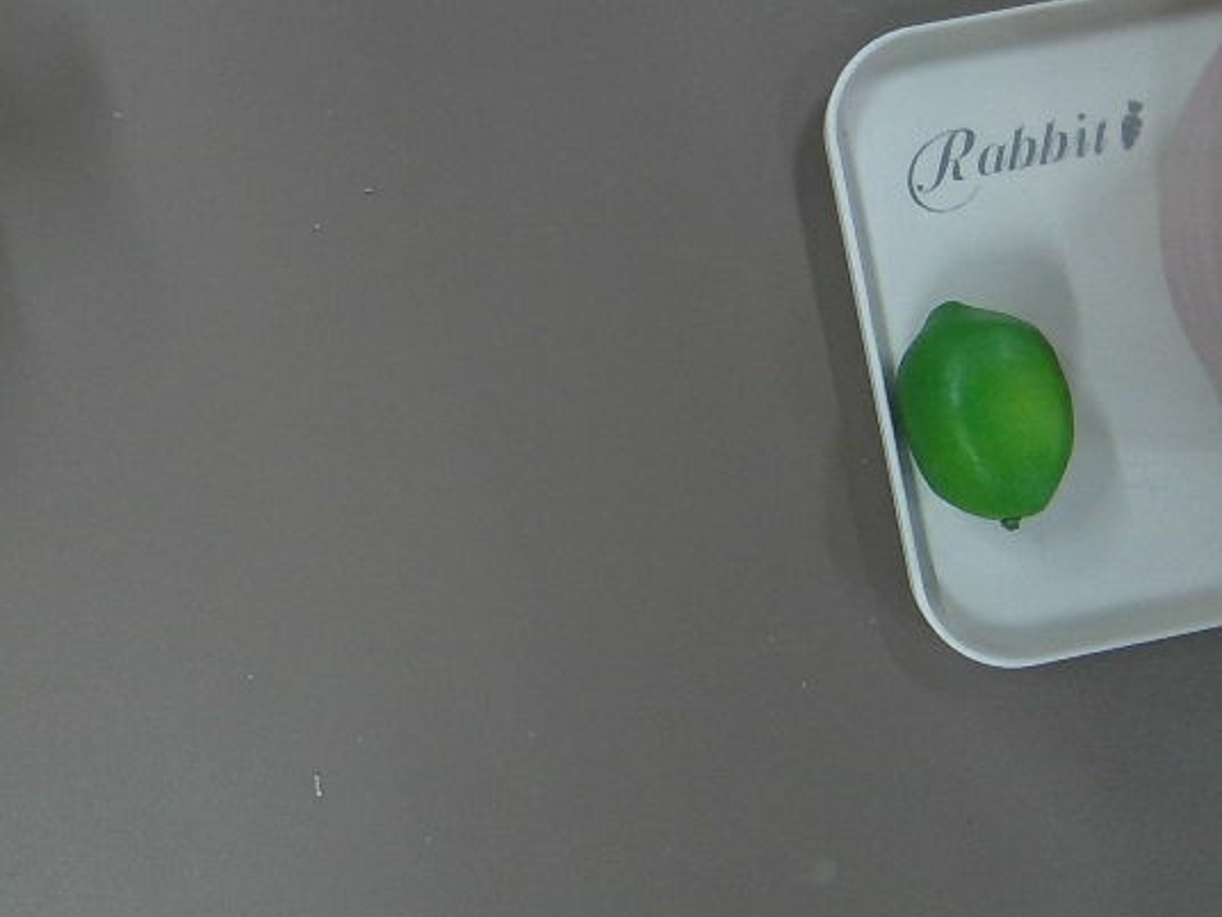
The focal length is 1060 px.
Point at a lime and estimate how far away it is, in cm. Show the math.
Location: (986, 411)
Endpoints: (950, 500), (1020, 319)
Apparent span = √((1020 - 950)² + (500 - 319)²) = 194 px
True span ≈ 6.1 cm
Distance from the camera = focal length × true span / apparent span = 1060 × 6.1 / 194 = 33.3 cm
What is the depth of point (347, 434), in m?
0.369
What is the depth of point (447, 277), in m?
0.370
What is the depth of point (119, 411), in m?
0.368
